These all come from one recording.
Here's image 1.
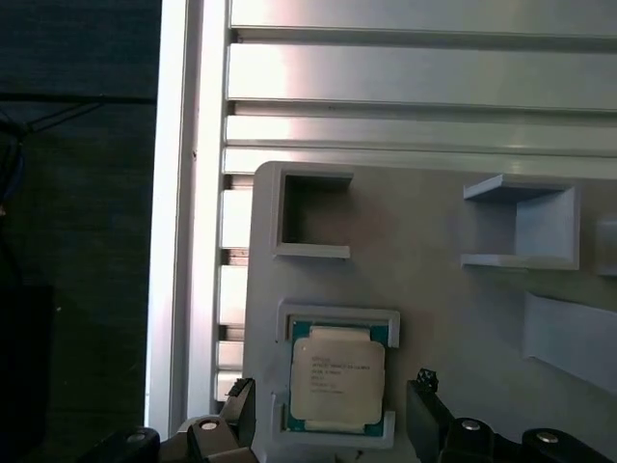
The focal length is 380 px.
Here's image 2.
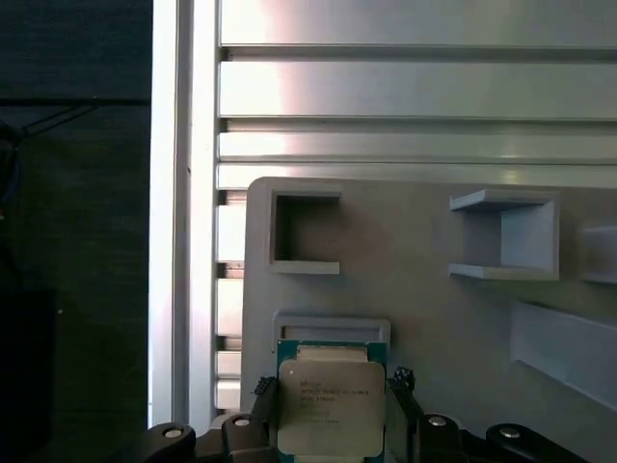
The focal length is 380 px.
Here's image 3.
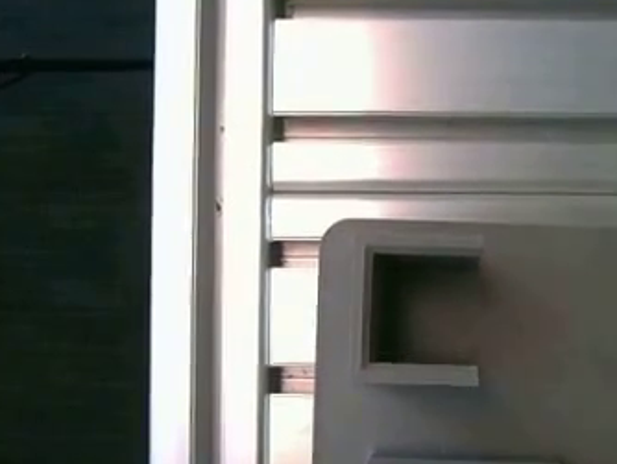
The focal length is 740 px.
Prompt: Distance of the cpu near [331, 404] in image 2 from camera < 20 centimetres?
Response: yes

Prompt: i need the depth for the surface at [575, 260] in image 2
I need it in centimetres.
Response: 20.1 centimetres from the camera.

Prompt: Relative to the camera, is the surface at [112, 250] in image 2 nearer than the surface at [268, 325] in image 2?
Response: no

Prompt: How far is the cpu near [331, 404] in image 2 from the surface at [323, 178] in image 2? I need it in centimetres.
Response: 11.5 centimetres or so.

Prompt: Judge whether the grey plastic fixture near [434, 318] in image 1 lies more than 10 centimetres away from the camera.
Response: yes

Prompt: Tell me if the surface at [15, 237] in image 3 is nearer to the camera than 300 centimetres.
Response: yes

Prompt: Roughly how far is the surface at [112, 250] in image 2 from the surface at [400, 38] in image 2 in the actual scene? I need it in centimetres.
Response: I'd say 103.5 centimetres.

